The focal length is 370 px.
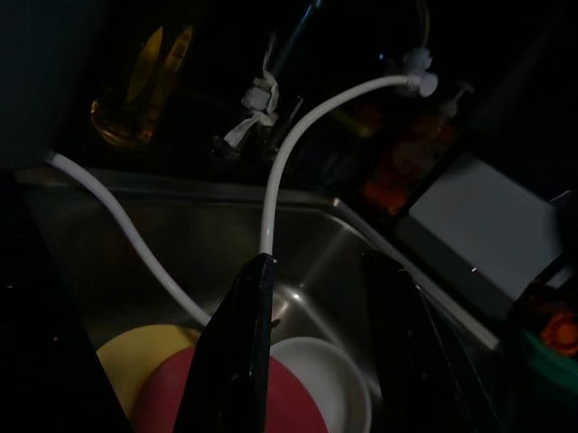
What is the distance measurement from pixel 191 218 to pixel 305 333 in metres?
0.285

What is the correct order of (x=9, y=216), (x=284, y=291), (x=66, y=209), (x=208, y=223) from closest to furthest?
(x=9, y=216)
(x=66, y=209)
(x=208, y=223)
(x=284, y=291)

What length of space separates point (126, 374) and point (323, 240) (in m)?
0.365

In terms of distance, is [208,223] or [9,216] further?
[208,223]

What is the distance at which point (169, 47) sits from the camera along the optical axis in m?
0.332

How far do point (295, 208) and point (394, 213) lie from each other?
22.3 cm

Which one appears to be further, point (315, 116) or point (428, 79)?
point (428, 79)

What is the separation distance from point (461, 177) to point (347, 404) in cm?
45.9

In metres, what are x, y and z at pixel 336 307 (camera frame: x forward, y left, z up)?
(0.598, -0.070, -0.150)

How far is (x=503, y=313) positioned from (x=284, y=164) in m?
0.486

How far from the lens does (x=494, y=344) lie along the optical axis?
50.3 centimetres

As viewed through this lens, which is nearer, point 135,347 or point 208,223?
point 135,347

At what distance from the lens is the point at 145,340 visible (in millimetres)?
327

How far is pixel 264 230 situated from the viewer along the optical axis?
0.902ft

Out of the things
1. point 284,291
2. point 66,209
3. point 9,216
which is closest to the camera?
point 9,216

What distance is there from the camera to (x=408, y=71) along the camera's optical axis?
43.6 centimetres

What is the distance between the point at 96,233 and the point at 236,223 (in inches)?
6.86

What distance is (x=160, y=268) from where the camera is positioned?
28.8cm

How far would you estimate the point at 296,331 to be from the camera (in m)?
0.572

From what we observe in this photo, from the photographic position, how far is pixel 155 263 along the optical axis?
0.933ft

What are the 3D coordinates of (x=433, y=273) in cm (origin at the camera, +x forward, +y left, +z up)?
(56.9, -21.8, -9.1)

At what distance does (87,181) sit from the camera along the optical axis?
0.801ft

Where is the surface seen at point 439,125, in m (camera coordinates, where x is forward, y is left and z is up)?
(0.581, -0.231, 0.142)
